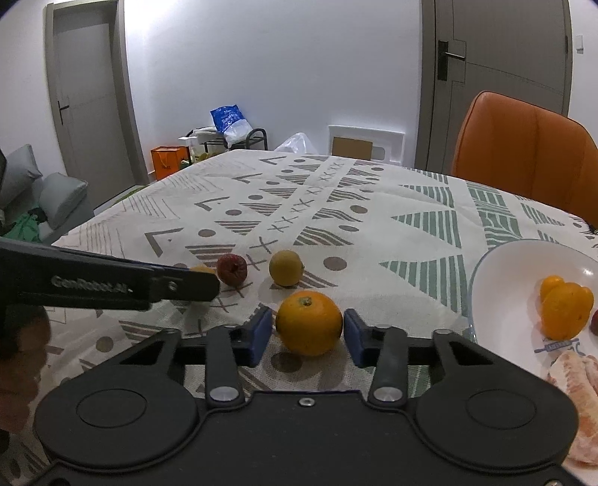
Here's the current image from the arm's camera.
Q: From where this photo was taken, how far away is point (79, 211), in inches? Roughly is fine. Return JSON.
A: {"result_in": 47}
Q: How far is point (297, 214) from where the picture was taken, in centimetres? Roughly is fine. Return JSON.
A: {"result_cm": 29}
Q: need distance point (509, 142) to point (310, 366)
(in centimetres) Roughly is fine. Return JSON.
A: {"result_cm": 64}
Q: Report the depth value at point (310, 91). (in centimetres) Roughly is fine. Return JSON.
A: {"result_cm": 155}
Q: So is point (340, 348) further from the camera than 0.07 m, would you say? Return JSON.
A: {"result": true}
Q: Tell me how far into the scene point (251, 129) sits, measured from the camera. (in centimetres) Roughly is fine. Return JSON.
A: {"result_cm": 181}
